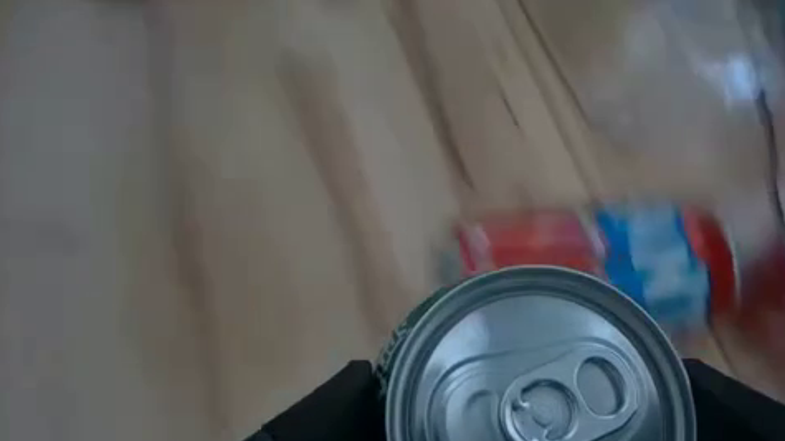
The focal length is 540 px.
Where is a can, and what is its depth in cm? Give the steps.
Pixel: (537, 405)
Edges: (384, 426), (694, 426)
Span in pixels = 694 - 384 = 310 px
Actual span ≈ 5.2 cm
Depth = focal length · actual span / span in pixels = 540 · 5.2 / 310 = 9.1 cm
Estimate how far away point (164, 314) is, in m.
0.26
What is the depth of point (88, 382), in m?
0.24
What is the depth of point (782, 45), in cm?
34.0
